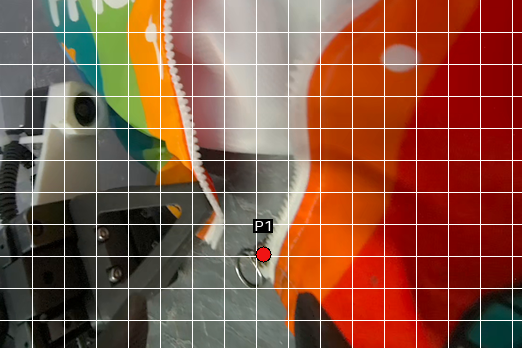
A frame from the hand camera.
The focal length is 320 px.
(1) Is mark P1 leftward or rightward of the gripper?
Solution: right
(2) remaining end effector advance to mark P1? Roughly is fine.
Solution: approx. 6cm
